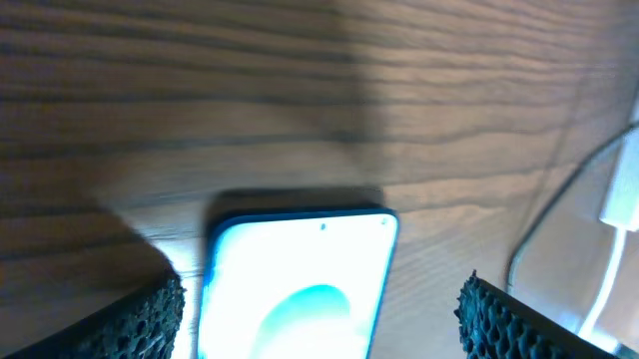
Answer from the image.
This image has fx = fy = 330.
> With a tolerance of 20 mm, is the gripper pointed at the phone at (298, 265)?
Yes.
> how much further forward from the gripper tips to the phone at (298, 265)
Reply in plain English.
Measured along the approach axis, the fingertips are short of the phone at (298, 265) by 15 mm.
